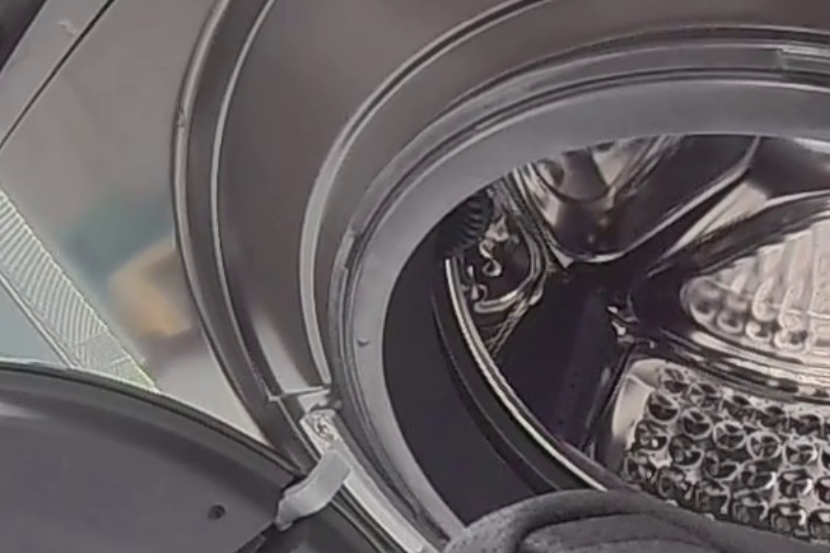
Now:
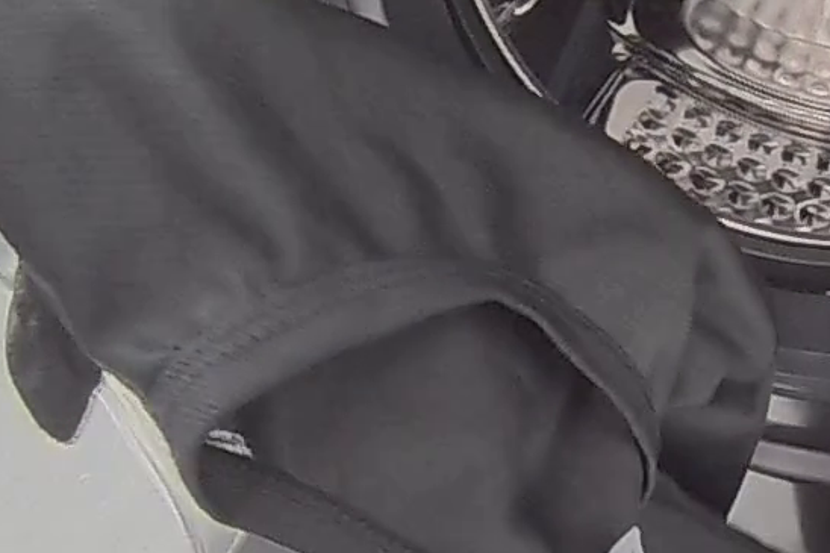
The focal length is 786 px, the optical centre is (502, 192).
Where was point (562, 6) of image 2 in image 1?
[565, 304]
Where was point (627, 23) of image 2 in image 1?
[628, 310]
